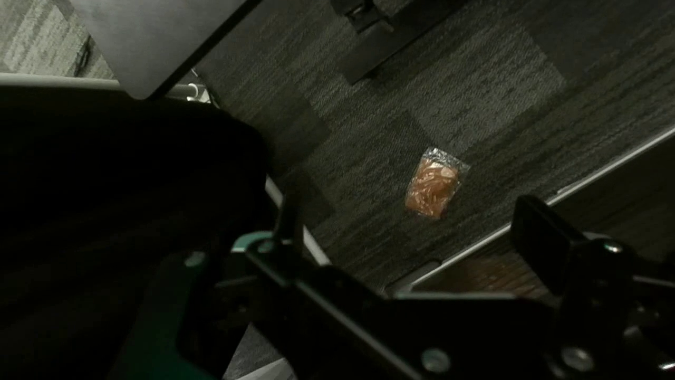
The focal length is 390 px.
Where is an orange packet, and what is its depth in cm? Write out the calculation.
Pixel: (435, 184)
Edges: (420, 214), (450, 154)
Size in pixels = √((450 - 420)² + (214 - 154)²) = 67 px
True size ≈ 19.0 cm
Depth = focal length · true size / size in pixels = 390 · 19.0 / 67 = 110.6 cm
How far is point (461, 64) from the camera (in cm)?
100.3
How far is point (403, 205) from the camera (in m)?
1.14
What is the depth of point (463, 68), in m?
1.00
